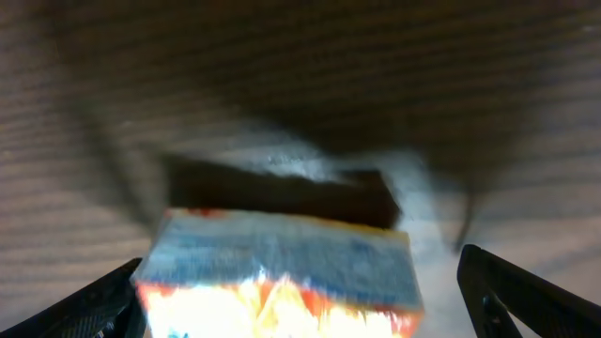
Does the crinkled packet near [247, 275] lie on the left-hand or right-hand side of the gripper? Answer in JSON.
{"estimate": "left"}
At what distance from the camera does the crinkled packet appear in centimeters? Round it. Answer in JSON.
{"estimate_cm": 8}
